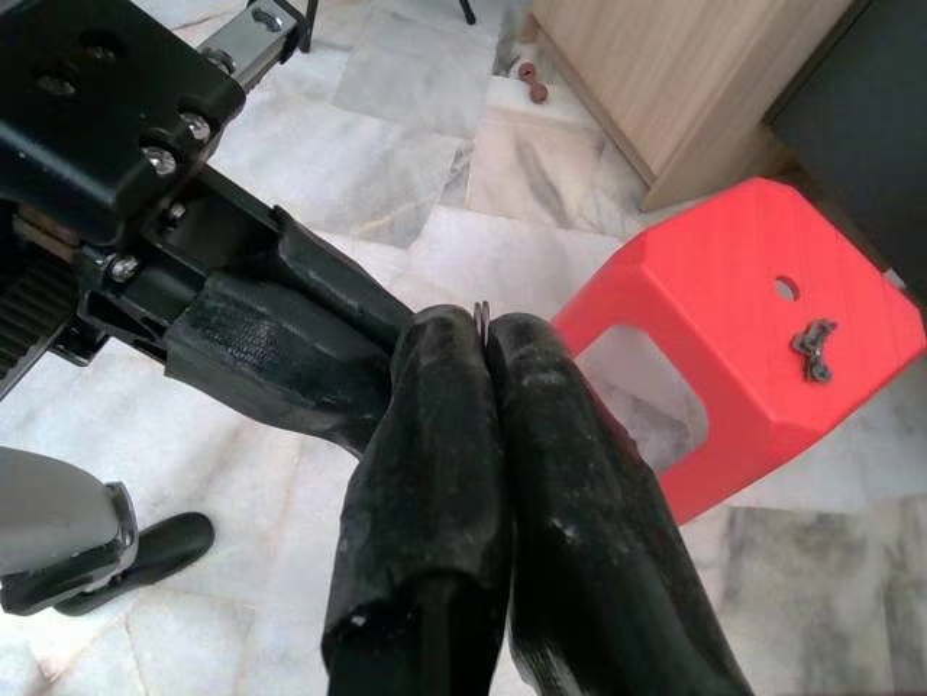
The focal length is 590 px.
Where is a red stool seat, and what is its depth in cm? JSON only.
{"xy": [693, 283], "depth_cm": 60.0}
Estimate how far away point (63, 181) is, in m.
0.082
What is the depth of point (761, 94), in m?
1.033
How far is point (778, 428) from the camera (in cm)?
54.5
